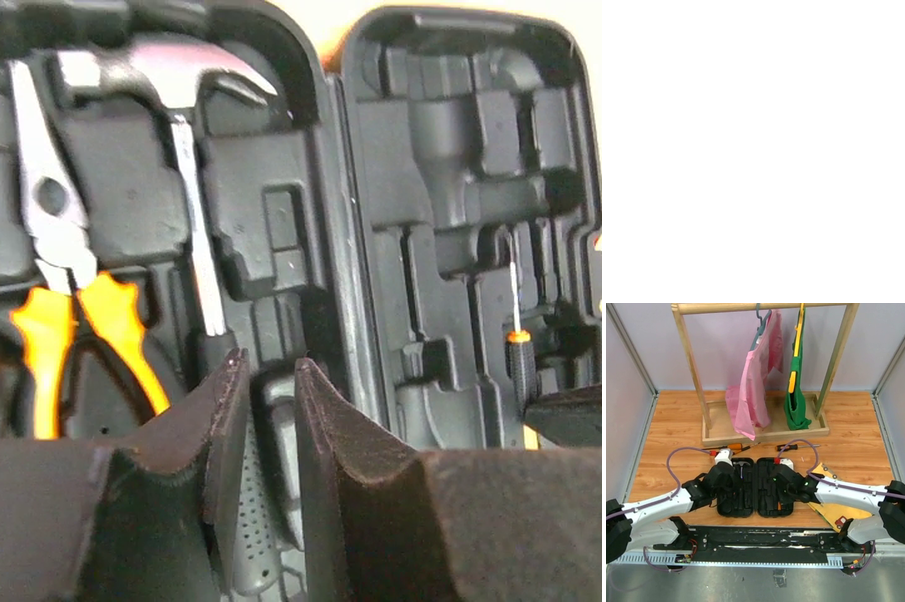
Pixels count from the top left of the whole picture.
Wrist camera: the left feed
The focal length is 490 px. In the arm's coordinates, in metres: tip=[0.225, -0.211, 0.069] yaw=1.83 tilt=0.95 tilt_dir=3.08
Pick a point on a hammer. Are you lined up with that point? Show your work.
Hammer: at (183, 164)
Spot straight below the gripper: (230, 354)
Offset right in the picture ≈ -0.020 m
Offset up in the picture ≈ 0.068 m
Picture right, in the arm's axes = (cos(yaw), sin(yaw)) = (cos(1.83), sin(1.83)) = (-0.256, 0.967)
Picture up, in the arm's axes = (-sin(yaw), cos(yaw)) = (-0.967, -0.256)
Move = offset right × picture right + offset up × picture up = -0.020 × (-0.256, 0.967) + 0.068 × (-0.967, -0.256) = (-0.061, -0.037) m
Goal = tip + move = (0.225, -0.211) + (-0.061, -0.037) = (0.164, -0.248) m
Length of the move = √((-0.061)² + (-0.037)²) = 0.071 m
Lined up (within 0.02 m)? 0.071 ≥ 0.02, so no
